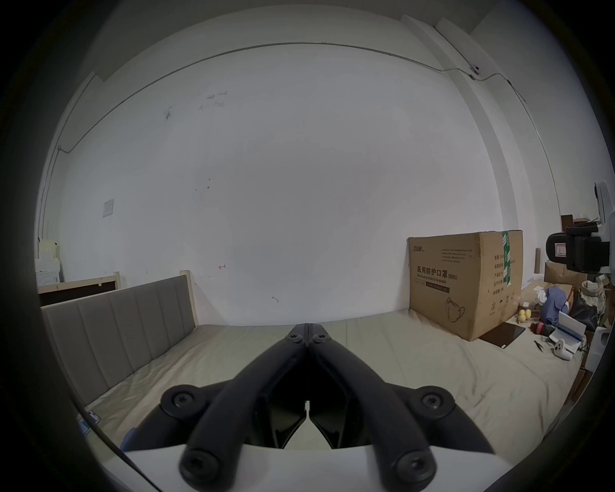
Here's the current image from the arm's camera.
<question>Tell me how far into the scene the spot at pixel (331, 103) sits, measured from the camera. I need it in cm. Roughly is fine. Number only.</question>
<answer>112</answer>
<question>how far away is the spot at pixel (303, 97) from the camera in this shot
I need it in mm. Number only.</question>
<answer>1119</answer>
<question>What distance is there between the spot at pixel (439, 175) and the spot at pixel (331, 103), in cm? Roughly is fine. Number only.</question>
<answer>103</answer>
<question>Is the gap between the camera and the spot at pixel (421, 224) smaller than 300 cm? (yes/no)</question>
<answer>yes</answer>
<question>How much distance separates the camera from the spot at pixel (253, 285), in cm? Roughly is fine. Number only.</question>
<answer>111</answer>
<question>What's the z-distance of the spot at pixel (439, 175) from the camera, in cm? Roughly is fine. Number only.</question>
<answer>113</answer>
